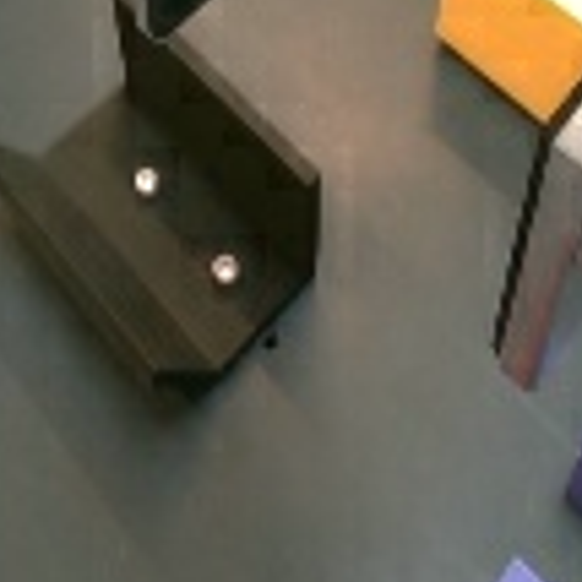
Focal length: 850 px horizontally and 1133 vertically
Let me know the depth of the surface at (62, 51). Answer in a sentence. Relative to the camera, the surface at (62, 51) sits at a depth of 16.6 in.
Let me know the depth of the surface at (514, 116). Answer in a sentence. Relative to the camera, the surface at (514, 116) sits at a depth of 15.7 in.
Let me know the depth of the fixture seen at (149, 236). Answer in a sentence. Relative to the camera, the fixture seen at (149, 236) sits at a depth of 14.3 in.
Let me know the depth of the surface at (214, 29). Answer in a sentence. Relative to the camera, the surface at (214, 29) sits at a depth of 16.8 in.
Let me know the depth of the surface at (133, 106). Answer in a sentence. Relative to the camera, the surface at (133, 106) sits at a depth of 15.5 in.
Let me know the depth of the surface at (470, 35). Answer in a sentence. Relative to the camera, the surface at (470, 35) sits at a depth of 15.9 in.
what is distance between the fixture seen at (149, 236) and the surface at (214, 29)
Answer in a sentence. Taking depth into account, the fixture seen at (149, 236) and the surface at (214, 29) are 4.2 in apart.
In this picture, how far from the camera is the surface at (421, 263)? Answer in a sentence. In camera coordinates, the surface at (421, 263) has a depth of 14.3 in.
